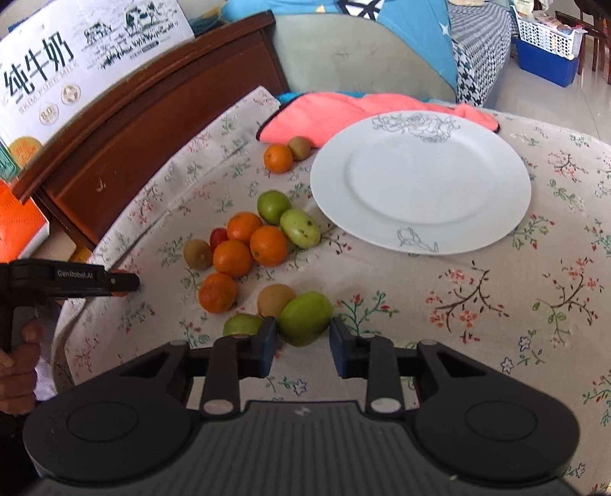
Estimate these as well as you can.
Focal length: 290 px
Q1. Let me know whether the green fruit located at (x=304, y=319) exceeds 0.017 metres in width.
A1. Yes.

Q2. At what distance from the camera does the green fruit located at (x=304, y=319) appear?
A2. 0.139 metres.

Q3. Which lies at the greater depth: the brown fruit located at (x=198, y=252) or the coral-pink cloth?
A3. The coral-pink cloth.

